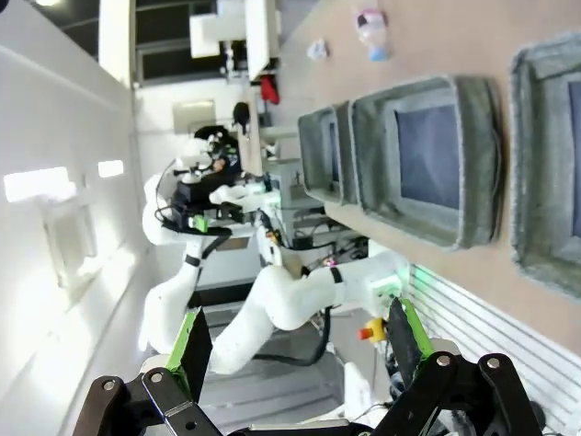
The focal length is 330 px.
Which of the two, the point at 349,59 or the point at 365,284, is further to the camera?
the point at 365,284

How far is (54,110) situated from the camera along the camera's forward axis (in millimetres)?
2396

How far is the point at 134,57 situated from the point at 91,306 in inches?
171.69

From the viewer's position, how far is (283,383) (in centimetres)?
382.3

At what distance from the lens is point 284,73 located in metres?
4.390

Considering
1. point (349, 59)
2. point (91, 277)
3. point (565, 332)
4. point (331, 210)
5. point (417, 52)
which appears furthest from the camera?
point (91, 277)

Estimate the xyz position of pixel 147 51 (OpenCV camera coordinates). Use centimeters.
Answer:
(-247.0, -289.4, 497.5)

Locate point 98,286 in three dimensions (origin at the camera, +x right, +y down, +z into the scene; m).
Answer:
(-1.872, 0.660, 2.865)

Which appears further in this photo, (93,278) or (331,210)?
(93,278)

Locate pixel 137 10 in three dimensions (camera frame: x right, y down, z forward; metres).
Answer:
(-2.746, -3.760, 4.798)

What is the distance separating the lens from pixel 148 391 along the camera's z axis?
3.32 inches

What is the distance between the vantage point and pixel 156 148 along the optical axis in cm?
520.0

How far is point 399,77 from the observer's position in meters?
0.554

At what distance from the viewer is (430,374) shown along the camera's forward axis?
3.47 inches

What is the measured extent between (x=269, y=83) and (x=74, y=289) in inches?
165.56

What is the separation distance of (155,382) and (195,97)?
19.066ft

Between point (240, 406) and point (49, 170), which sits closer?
point (49, 170)

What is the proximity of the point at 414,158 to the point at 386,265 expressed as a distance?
462 mm

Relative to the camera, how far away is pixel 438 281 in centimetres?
74.2

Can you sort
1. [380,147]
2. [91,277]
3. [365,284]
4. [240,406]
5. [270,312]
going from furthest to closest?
[240,406] → [91,277] → [365,284] → [270,312] → [380,147]

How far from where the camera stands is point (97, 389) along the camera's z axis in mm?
82

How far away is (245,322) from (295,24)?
3.875m

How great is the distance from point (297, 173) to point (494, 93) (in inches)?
80.47
